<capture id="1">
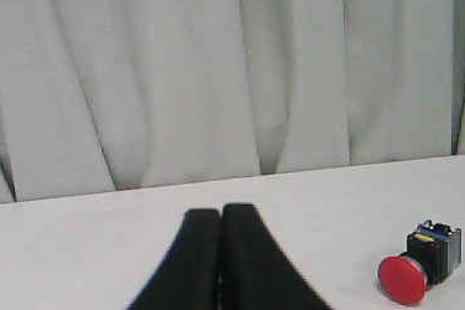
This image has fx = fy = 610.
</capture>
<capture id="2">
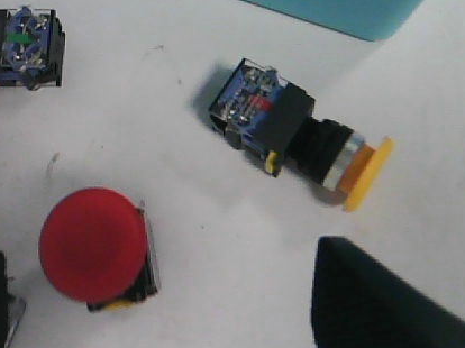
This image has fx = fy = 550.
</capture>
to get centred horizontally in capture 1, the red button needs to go left.
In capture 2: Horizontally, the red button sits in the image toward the left.
